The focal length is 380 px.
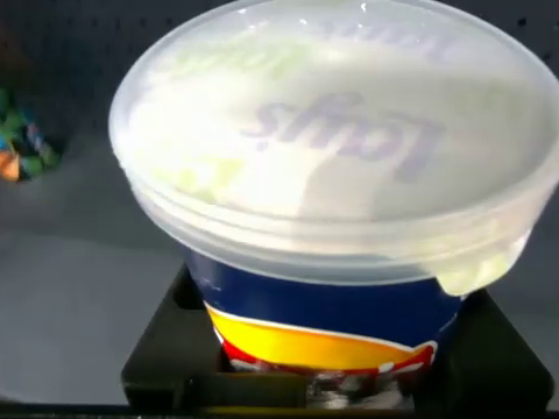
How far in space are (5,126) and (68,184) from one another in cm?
7.9

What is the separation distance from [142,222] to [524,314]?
33.0cm

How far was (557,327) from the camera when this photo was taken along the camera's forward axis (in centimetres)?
26.7

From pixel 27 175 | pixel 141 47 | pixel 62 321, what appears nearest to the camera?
pixel 62 321

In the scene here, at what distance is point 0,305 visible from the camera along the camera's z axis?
0.33m

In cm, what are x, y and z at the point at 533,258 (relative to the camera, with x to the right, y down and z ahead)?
(20.4, 4.0, 30.2)

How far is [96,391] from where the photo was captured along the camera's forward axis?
10.74 inches

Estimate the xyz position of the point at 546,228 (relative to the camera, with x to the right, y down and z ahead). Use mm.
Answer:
(226, 16, 319)

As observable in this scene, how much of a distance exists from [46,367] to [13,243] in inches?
5.75

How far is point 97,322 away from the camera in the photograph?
308 mm

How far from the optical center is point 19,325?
1.037 feet

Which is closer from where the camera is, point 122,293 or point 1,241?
point 122,293

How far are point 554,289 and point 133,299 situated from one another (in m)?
0.33

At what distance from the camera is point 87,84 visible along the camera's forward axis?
42.5 cm

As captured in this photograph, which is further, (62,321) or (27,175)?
(27,175)

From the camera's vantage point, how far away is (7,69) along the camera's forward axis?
1.441 feet

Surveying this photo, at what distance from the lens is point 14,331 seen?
0.31m

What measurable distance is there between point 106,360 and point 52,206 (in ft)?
0.64

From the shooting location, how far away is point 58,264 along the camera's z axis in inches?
13.83

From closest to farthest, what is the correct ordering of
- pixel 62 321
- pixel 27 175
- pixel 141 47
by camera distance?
pixel 62 321, pixel 141 47, pixel 27 175

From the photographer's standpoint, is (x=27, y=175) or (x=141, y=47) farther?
(x=27, y=175)

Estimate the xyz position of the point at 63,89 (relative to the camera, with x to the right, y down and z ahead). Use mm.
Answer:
(-247, -138, 441)

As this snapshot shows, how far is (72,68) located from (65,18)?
0.187ft
